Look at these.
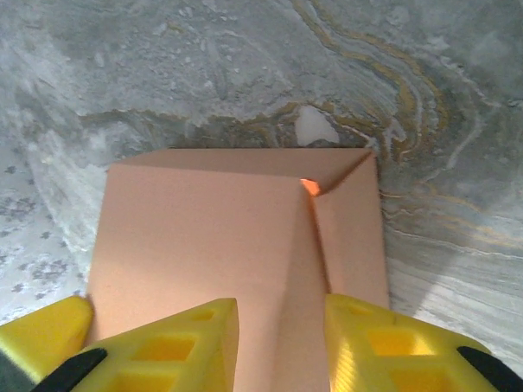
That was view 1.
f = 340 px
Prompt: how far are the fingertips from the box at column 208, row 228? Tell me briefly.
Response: Close to 2.2in.

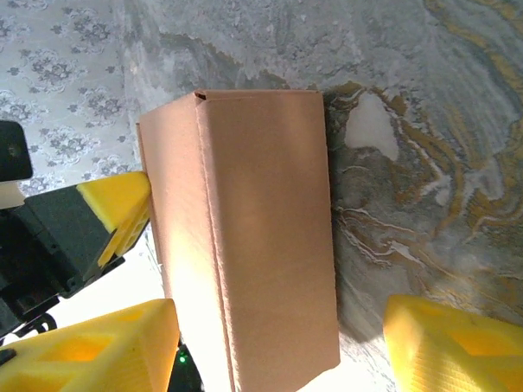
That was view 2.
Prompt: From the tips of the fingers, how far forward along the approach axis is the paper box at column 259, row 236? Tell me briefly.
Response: Roughly 0.6in.

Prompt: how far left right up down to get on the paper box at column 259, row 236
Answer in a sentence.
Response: Move the gripper 0.3in left and 0.6in up.

